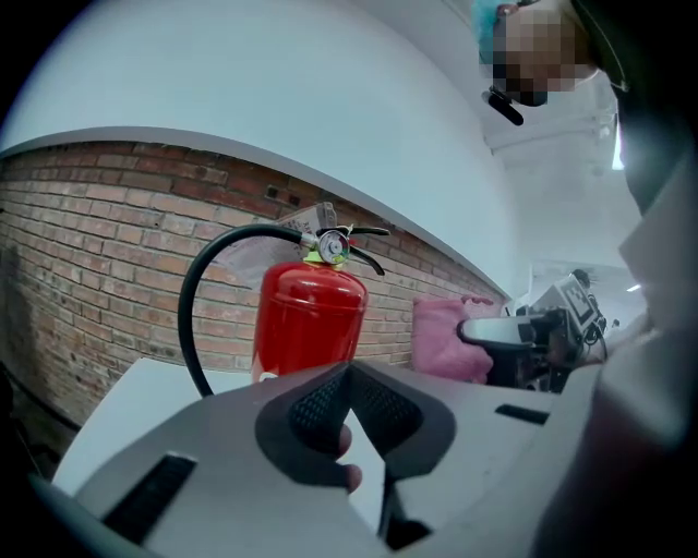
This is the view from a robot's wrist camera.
Operator: What is the depth value of the spot at pixel [353, 232]?
Robot: 21.4 cm.
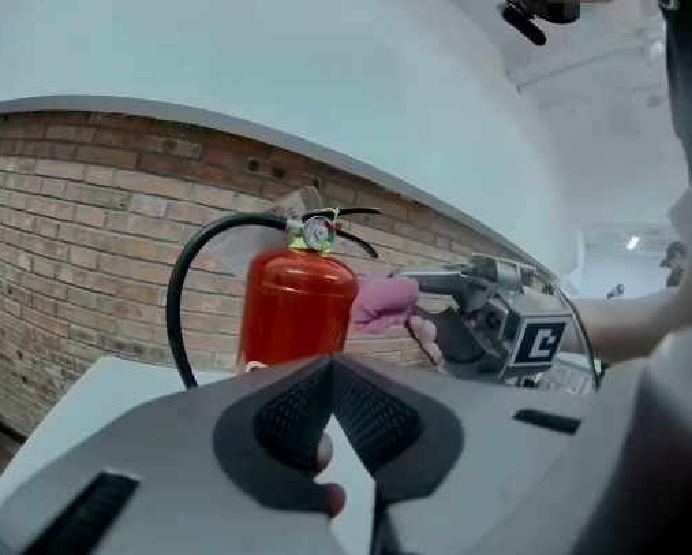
Operator: What is the depth value of the spot at pixel [300, 127]?
Robot: 40.9 cm.
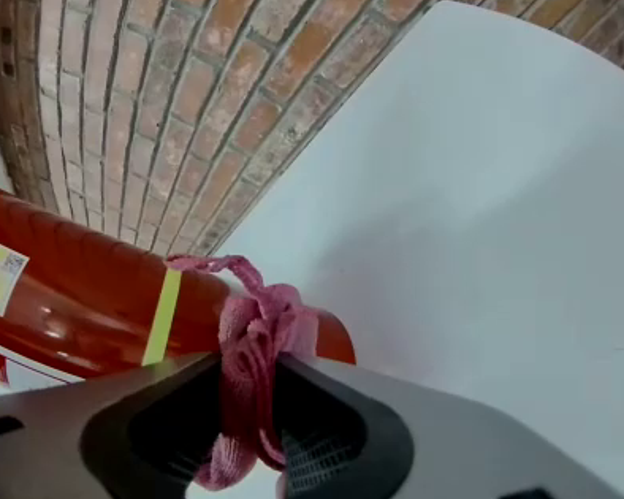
Operator: What is the depth value of the spot at pixel [81, 252]?
Robot: 9.2 cm.
